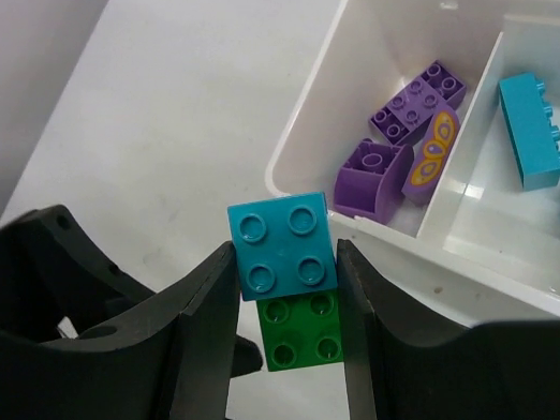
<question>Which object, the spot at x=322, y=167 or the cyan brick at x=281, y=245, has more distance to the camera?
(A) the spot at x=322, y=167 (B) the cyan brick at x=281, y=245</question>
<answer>(A)</answer>
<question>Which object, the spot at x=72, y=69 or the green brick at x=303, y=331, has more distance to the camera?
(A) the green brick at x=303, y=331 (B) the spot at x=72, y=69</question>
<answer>(B)</answer>
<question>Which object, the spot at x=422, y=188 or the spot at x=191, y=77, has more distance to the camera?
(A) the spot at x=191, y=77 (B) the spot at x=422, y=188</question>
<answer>(A)</answer>
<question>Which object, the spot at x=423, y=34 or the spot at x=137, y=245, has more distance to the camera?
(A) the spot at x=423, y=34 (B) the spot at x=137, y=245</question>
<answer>(B)</answer>
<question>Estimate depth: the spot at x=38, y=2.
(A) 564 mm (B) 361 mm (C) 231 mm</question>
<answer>(A)</answer>
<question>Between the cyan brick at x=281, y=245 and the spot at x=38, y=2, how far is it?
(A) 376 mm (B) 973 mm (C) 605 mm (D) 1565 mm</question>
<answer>(C)</answer>
